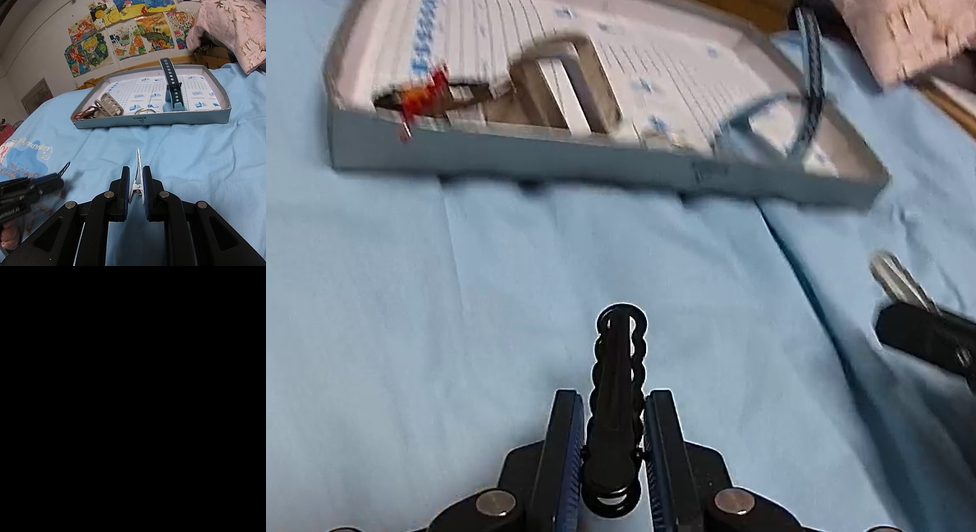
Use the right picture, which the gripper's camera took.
- the black wavy hair clip at x=617, y=363_width: 1.2 centimeters
- closest between the shallow grey tray at x=587, y=158 and the black wavy hair clip at x=617, y=363: The black wavy hair clip
